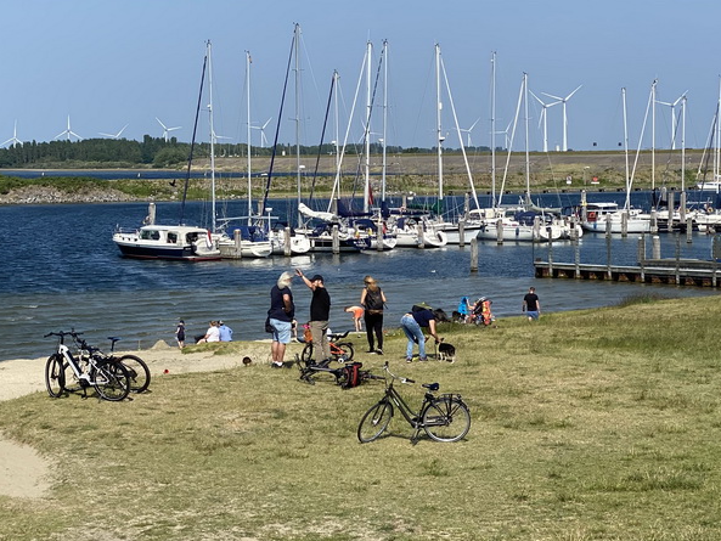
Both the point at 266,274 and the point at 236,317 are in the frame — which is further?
the point at 266,274

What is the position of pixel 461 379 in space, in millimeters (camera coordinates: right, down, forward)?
(1927, 2089, 24231)

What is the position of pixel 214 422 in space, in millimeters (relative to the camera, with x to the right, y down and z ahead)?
(-2432, 2531, 21094)

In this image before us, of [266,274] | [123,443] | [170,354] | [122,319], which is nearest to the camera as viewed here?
[123,443]

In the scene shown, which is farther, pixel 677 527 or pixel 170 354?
pixel 170 354

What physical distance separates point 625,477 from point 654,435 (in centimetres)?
307

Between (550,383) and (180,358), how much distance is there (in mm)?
11876

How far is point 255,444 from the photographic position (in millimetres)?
19390

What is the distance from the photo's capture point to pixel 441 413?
19.6 meters

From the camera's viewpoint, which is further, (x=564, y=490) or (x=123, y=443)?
(x=123, y=443)

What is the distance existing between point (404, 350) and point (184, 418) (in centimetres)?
856

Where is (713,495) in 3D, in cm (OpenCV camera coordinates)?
(420, 268, 1519)

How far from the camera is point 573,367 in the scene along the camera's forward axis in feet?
84.9

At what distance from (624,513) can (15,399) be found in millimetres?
14229

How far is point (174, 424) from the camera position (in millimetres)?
21071

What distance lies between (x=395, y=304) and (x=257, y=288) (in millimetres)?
11353

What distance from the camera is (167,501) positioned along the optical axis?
1609 centimetres

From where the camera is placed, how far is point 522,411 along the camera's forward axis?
69.6 feet

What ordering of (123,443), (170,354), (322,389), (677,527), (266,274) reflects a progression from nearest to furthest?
(677,527) → (123,443) → (322,389) → (170,354) → (266,274)

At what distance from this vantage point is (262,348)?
33.4 m

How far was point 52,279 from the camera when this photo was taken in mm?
74651

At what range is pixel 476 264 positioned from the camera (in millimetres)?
77451

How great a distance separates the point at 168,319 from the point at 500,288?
21.1 metres
